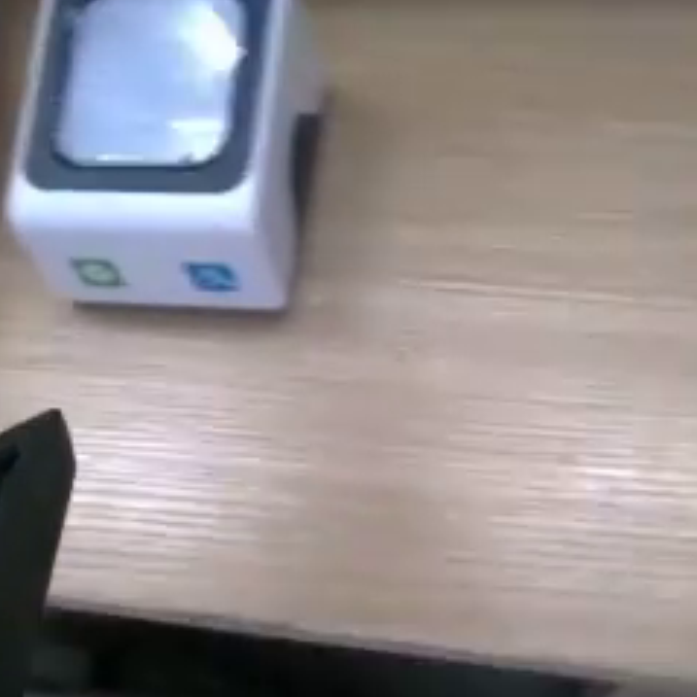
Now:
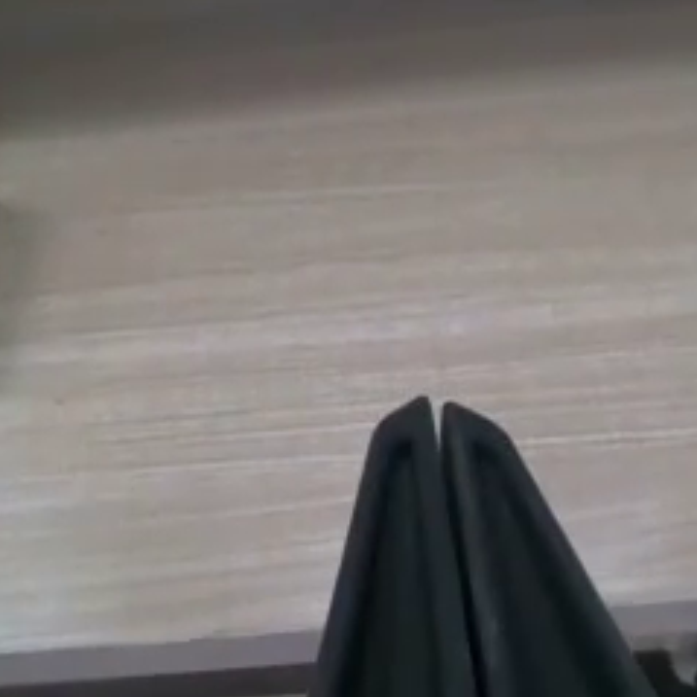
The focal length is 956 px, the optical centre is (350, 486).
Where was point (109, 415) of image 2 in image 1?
[452, 385]
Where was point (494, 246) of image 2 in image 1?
out of view
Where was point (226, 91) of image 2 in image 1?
out of view
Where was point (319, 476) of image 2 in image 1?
[672, 497]
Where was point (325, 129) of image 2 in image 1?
out of view
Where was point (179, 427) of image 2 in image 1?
[526, 412]
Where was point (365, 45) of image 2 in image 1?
out of view
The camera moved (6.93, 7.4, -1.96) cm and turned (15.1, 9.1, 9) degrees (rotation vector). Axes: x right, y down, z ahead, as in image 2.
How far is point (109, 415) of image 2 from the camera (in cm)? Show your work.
In image 1: (452, 385)
Lens distortion: small
Without the rotation = (452, 385) rotated by (-15.1, -9.1, -9) degrees = (302, 635)
Parallax in y = 635 - 415 = 220 px
Pixels from centre = 635 - 486 = 149 px
Depth = (focal length * move down - pixels from centre * move ahead) / parallax = (956 * 7.4 - 149 * (-1.96)) / 220 = (7074.4 - (-292.04)) / 220 = 7366.44 / 220 = 33.5 cm
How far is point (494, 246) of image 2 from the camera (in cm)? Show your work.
In image 1: out of view, so can't triangulate
Estimated depth ~ 38.0 cm
